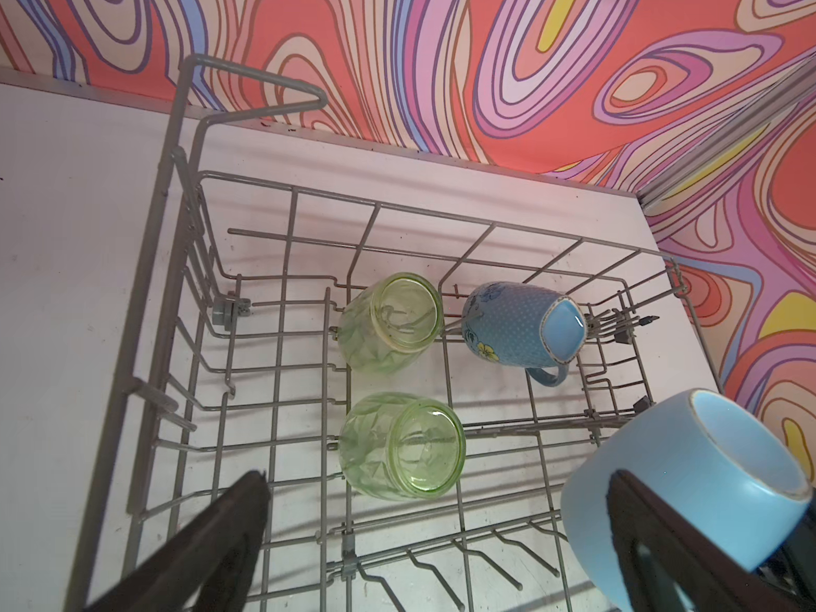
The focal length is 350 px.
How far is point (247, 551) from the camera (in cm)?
8.6
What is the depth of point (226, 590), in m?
0.079
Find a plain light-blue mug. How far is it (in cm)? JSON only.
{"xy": [685, 489], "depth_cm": 16.3}
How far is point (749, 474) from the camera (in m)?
0.152
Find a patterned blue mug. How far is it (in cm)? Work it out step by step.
Location: (521, 324)
Opposite edges: (465, 301), (578, 350)
Size in the image = √((578 − 465)² + (350 − 301)²) = 123 px
Physical size ≈ 11.5 cm
Distance = focal length × physical size / size in the image = 350 × 11.5 / 123 = 32.7 cm
